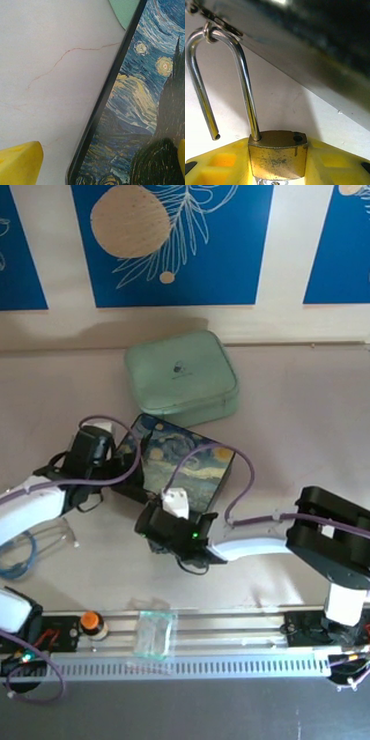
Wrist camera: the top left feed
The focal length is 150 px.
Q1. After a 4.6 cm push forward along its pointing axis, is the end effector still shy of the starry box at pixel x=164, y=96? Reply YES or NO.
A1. NO

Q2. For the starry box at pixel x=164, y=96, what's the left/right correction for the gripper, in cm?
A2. 3.7 cm to the right

